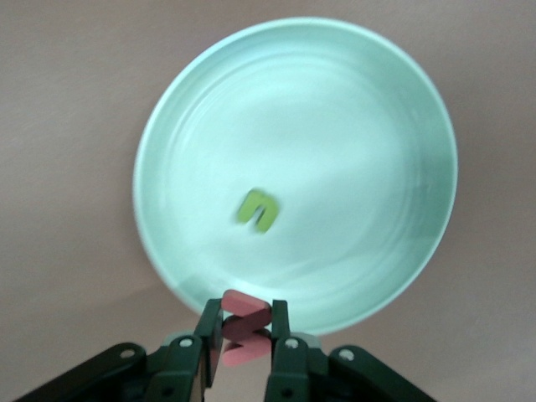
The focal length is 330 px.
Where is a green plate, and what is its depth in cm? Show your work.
Position in the image: (296, 167)
Opposite edges: (140, 141), (452, 202)
Span in the image = √((452 − 140)² + (202 − 141)²) = 318 px
Actual span ≈ 19.6 cm
Depth = focal length × actual span ÷ span in the image = 330 × 19.6 ÷ 318 = 20.3 cm
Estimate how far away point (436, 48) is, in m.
0.207
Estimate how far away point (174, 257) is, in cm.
20.7
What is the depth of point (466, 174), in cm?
23.4
